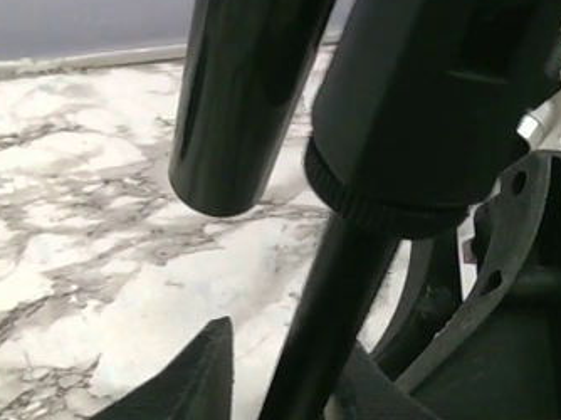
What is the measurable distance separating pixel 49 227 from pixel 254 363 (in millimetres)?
164

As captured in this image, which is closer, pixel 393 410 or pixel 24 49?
pixel 393 410

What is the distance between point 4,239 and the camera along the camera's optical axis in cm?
42.1

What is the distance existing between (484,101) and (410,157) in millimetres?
10

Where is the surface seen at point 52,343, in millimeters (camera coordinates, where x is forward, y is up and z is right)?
(370, -75, -128)

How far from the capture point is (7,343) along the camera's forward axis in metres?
0.365

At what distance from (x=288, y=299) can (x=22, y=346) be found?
0.535ft

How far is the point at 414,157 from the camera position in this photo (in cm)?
7.5

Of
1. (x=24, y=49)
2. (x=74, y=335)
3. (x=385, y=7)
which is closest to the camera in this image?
(x=385, y=7)

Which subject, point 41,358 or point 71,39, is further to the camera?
point 71,39

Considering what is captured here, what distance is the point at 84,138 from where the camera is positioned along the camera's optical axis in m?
0.512

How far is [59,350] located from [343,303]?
0.312 meters

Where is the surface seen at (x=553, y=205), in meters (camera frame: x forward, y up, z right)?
(0.183, 0.001, 0.077)

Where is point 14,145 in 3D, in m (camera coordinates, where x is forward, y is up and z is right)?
(0.490, 0.047, -0.194)

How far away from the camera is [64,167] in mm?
484

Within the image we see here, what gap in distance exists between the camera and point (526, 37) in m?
0.068

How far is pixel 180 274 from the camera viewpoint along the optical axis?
430 mm

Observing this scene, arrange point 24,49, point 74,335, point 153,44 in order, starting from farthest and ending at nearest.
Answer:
point 153,44
point 24,49
point 74,335

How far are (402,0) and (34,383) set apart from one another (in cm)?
33.6

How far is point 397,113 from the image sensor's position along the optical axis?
0.238 ft

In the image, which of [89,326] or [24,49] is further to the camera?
[24,49]

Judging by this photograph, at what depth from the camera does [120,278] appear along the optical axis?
41.7 cm

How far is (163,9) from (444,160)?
1.967ft
